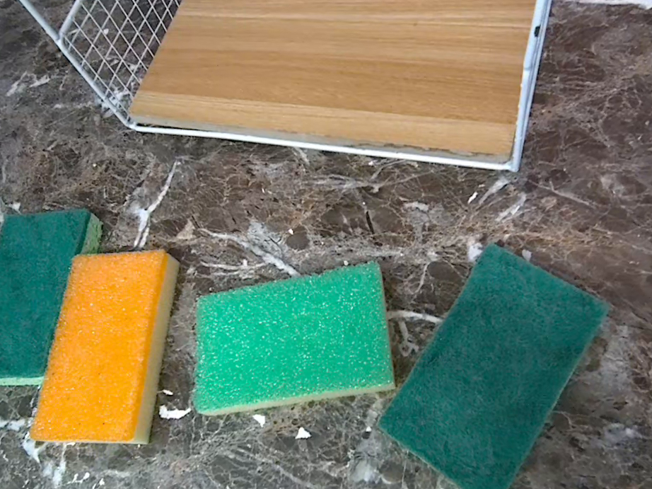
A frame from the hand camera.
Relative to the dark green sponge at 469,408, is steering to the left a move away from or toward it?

away from

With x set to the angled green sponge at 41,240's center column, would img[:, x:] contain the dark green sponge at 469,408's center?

yes

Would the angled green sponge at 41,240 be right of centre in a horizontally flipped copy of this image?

yes

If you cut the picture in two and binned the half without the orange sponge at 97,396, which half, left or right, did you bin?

right

